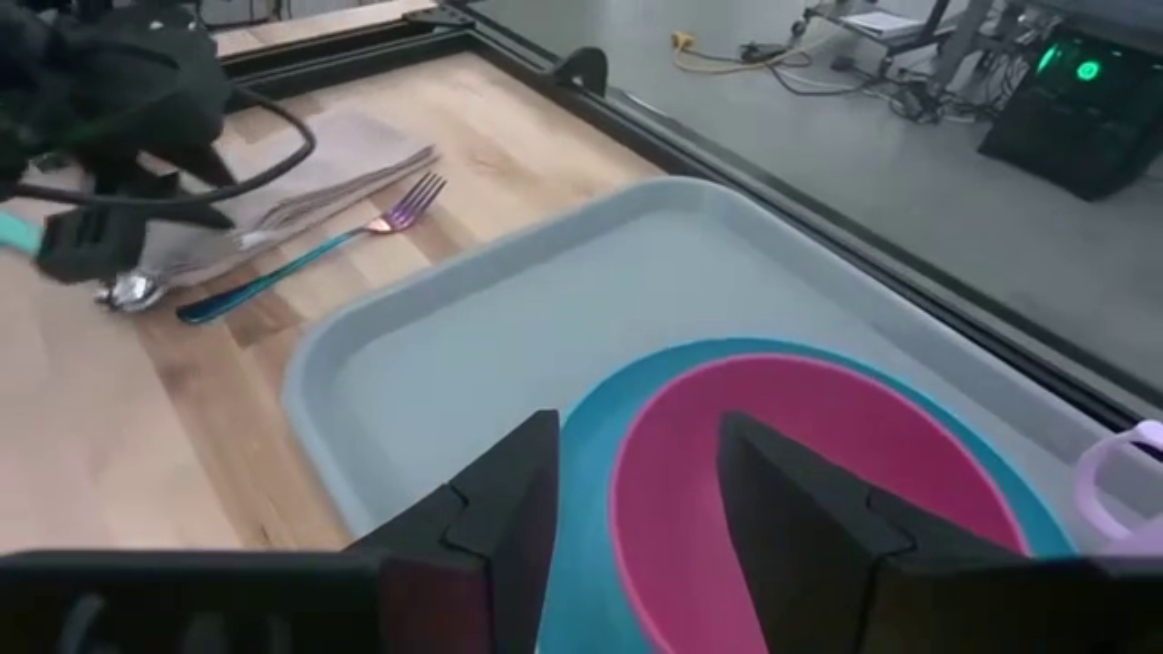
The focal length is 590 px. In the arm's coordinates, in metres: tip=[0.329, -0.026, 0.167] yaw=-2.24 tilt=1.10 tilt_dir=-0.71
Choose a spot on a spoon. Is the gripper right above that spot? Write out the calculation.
Spoon: at (128, 291)
Where the gripper would land: below the picture
Error right in the picture ≈ -0.281 m
Error up in the picture ≈ 0.200 m
Picture right, in the arm's axes = (cos(yaw), sin(yaw)) = (cos(-2.24), sin(-2.24)) = (-0.620, -0.784)
Picture up, in the arm's axes = (-sin(yaw), cos(yaw)) = (0.784, -0.620)
Move = error right · picture right + error up · picture up = -0.281 · (-0.620, -0.784) + 0.200 · (0.784, -0.620) = (0.331, 0.096) m
Target = tip + move = (0.329, -0.026) + (0.331, 0.096) = (0.660, 0.070) m
Length of the move = √(0.331² + 0.096²) = 0.345 m
Lined up (within 0.02 m)? 0.345 ≥ 0.02, so no
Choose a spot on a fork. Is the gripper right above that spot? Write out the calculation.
Fork: at (364, 229)
Where the gripper would land: below the picture
Error right in the picture ≈ -0.160 m
Error up in the picture ≈ 0.288 m
Picture right, in the arm's axes = (cos(yaw), sin(yaw)) = (cos(-2.24), sin(-2.24)) = (-0.620, -0.784)
Picture up, in the arm's axes = (-sin(yaw), cos(yaw)) = (0.784, -0.620)
Move = error right · picture right + error up · picture up = -0.160 · (-0.620, -0.784) + 0.288 · (0.784, -0.620) = (0.325, -0.053) m
Target = tip + move = (0.329, -0.026) + (0.325, -0.053) = (0.654, -0.079) m
Length of the move = √(0.325² + (-0.053)²) = 0.329 m
Lined up (within 0.02 m)? 0.329 ≥ 0.02, so no
